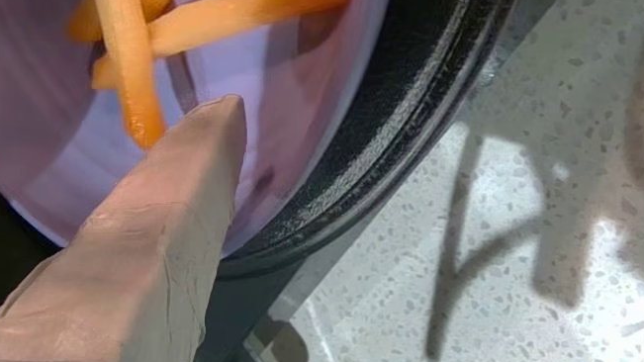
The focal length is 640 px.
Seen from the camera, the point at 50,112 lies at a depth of 0.22 meters.
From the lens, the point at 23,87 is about 0.22 meters away.
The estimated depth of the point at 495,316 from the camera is 0.21 meters.
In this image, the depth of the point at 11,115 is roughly 0.22 meters.
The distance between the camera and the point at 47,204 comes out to 0.21 meters.
